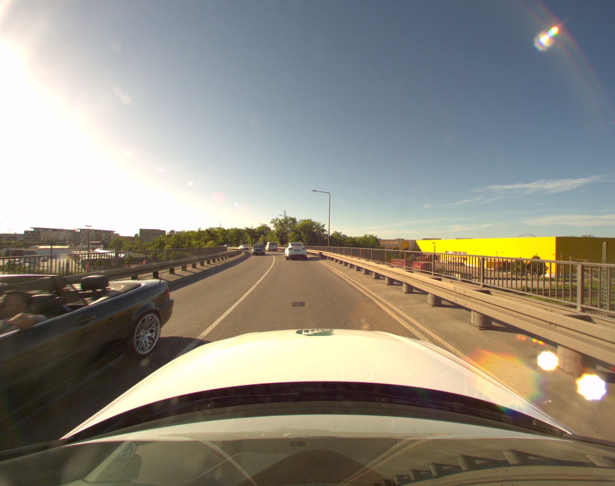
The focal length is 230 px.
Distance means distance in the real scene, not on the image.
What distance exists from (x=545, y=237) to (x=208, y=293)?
111 m

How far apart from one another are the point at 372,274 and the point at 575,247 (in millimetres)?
107578

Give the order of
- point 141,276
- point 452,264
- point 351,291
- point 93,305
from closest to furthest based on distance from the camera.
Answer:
point 93,305 < point 141,276 < point 351,291 < point 452,264

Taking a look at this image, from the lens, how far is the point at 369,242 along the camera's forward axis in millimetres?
75523

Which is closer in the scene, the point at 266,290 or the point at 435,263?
the point at 266,290

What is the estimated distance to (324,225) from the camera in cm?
6364

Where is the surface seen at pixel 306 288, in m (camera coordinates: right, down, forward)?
(-0.18, 1.54, 7.59)

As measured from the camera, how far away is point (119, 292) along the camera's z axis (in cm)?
316

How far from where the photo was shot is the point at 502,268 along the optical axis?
21.0 ft

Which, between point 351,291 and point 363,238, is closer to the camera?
point 351,291

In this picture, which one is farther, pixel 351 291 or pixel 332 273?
pixel 332 273

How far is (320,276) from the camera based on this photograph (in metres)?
10.4

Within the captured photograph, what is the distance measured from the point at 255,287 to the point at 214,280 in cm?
295

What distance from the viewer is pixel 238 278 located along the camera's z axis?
10318mm

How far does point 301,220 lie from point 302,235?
12512 mm

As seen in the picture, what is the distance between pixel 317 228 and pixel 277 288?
5487 cm

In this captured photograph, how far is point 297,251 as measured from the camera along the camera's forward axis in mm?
20306

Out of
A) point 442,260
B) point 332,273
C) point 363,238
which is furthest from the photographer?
point 363,238

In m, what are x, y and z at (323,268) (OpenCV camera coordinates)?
(0.69, 1.57, 13.47)

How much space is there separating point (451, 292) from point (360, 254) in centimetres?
1583

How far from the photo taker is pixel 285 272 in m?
12.0

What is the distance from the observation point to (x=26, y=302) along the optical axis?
3116 millimetres

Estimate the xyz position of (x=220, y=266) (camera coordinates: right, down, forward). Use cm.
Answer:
(-644, 170, 1623)
